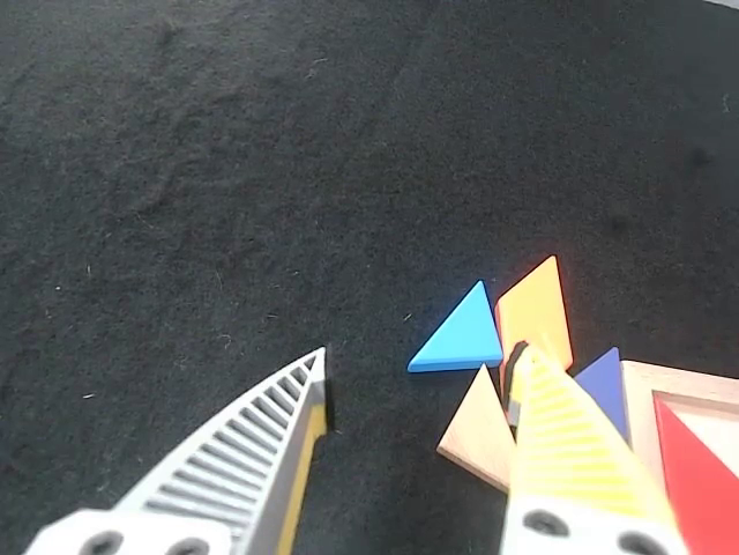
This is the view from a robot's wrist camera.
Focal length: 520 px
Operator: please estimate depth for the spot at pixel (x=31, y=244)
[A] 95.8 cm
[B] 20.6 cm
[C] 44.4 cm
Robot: B
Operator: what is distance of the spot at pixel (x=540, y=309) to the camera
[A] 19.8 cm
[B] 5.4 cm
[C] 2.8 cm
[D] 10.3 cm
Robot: A
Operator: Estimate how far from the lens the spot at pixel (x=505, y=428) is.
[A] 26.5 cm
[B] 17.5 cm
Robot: B
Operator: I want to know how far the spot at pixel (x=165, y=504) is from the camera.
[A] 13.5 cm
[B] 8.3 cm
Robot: B
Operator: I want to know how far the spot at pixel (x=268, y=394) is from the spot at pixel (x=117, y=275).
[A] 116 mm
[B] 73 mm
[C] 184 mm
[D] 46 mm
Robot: A
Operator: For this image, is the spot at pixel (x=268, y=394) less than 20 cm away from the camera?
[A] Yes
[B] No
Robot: A
